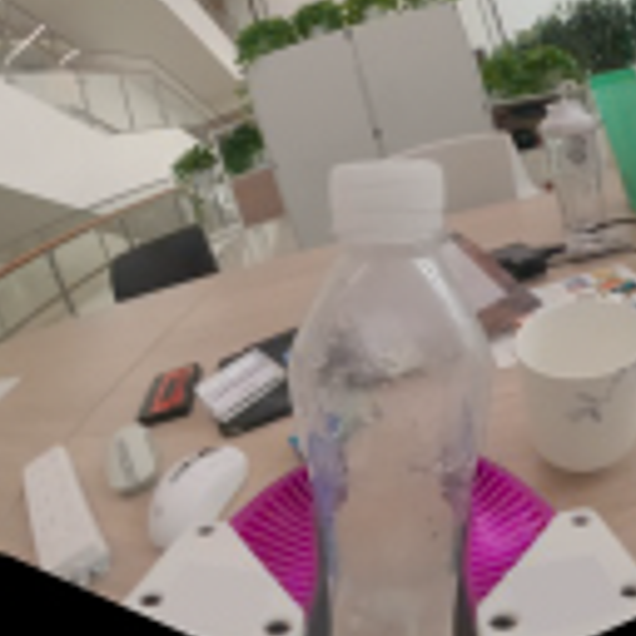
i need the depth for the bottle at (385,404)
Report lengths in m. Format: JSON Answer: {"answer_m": 0.09}
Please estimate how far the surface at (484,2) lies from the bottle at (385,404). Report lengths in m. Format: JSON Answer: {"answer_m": 6.62}
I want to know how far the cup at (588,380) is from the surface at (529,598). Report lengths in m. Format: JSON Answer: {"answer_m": 0.17}
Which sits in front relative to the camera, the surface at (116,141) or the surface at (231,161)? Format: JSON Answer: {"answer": "surface at (231,161)"}
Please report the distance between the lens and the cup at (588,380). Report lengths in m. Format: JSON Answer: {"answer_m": 0.19}
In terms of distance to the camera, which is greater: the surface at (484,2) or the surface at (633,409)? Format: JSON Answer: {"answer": "surface at (484,2)"}
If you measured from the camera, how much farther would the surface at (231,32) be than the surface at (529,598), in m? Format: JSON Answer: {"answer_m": 5.68}
